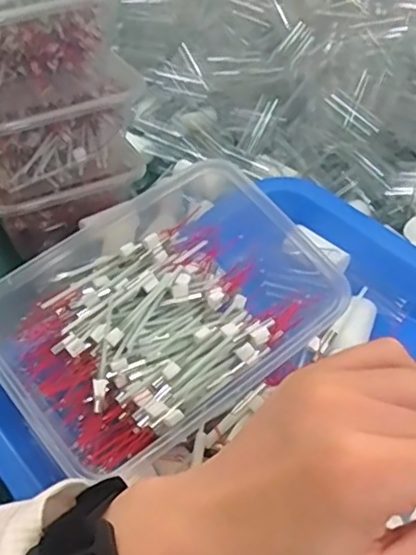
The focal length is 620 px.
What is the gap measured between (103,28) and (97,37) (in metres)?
0.012

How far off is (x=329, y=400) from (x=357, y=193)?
0.346 metres

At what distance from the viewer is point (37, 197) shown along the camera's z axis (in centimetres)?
42.6

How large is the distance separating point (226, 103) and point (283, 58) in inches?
2.46

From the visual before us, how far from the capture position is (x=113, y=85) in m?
0.429

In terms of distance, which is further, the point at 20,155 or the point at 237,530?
the point at 20,155

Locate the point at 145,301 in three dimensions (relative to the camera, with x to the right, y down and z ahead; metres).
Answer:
(-0.033, 0.013, 0.325)

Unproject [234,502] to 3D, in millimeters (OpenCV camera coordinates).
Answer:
(8, 71, 195)

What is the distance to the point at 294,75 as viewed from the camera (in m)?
0.569

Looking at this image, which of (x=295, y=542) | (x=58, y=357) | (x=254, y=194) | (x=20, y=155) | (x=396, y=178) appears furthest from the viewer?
(x=396, y=178)

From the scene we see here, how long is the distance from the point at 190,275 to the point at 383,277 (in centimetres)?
12.9

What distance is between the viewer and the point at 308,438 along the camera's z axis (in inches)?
7.24

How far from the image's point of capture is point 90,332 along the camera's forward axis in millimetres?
315

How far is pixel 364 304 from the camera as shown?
369 mm

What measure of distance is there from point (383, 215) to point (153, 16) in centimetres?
33.4

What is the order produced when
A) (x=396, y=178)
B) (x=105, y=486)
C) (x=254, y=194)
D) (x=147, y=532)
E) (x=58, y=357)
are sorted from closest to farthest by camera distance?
(x=147, y=532), (x=105, y=486), (x=58, y=357), (x=254, y=194), (x=396, y=178)

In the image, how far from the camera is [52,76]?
1.361ft

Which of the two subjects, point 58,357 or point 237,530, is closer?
point 237,530

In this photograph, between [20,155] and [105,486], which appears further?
[20,155]

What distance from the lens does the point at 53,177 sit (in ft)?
1.405

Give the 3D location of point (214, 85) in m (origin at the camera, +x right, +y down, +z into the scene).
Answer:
(0.006, -0.177, 0.588)

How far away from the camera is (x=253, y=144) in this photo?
1.753ft

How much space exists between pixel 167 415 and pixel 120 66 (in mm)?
248
